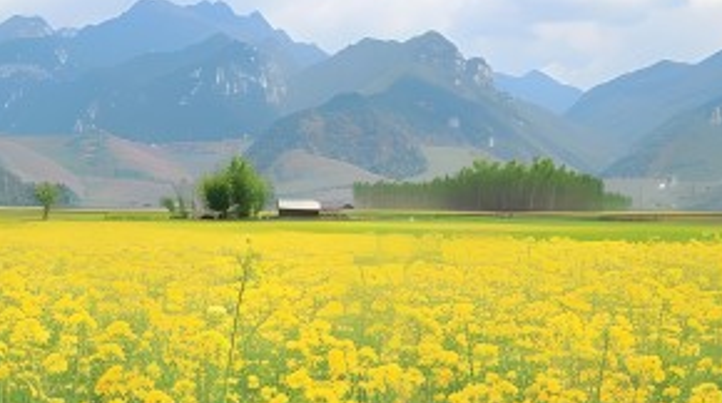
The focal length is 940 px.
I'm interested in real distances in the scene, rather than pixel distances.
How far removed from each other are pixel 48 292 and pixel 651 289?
31.5ft

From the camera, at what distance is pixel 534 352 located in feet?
34.7

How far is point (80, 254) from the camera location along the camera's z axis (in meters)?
25.7

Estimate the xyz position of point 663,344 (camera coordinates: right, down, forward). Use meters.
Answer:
(3.59, 1.72, 11.47)

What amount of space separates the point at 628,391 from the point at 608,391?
34cm

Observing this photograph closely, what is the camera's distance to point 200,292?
45.6ft

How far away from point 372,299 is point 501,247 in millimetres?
15667

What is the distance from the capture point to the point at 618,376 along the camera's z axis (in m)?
8.67

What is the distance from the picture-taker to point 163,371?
938cm

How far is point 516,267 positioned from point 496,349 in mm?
11409

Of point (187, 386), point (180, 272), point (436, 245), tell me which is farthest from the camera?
point (436, 245)

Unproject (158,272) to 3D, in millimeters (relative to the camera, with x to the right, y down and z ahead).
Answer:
(-4292, 1510, 19545)

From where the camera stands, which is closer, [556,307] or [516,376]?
[516,376]

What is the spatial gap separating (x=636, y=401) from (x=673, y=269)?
13290 mm

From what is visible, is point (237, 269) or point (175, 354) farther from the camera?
point (237, 269)

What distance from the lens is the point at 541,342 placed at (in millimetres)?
10500

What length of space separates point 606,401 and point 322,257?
60.5ft

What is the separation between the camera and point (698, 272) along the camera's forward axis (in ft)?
68.7

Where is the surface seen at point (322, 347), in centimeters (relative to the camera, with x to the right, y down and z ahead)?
(-47, 175, 1118)

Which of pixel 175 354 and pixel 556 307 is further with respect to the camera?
pixel 556 307

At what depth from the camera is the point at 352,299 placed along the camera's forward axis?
15749 millimetres

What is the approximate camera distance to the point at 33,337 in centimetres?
841

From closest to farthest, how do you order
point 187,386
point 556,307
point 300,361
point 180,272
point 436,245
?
1. point 187,386
2. point 300,361
3. point 556,307
4. point 180,272
5. point 436,245
